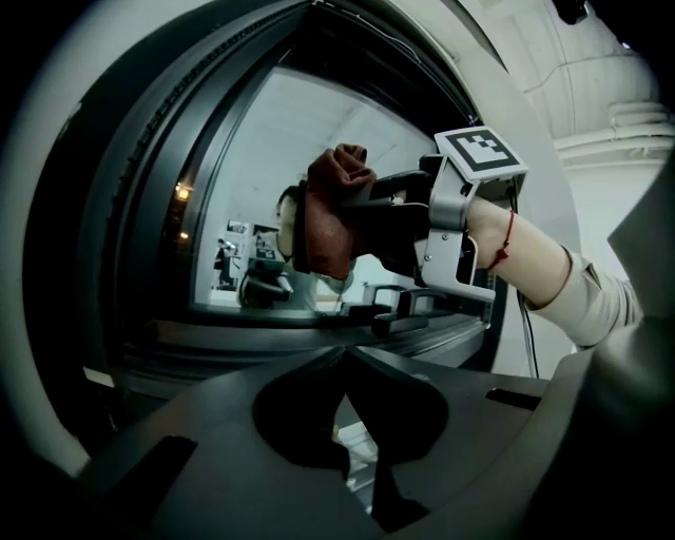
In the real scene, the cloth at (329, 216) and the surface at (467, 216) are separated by 13.6 centimetres, point to point.
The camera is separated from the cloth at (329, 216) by 17.4 centimetres.
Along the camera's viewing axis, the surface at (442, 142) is 10.6 centimetres out.
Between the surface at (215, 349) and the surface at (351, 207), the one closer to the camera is the surface at (215, 349).
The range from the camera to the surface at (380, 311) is 28.9 centimetres.
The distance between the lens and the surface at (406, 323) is 21.6 centimetres.
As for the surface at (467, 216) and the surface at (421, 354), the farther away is the surface at (421, 354).
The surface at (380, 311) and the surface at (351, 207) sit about 20.3 centimetres from each other.
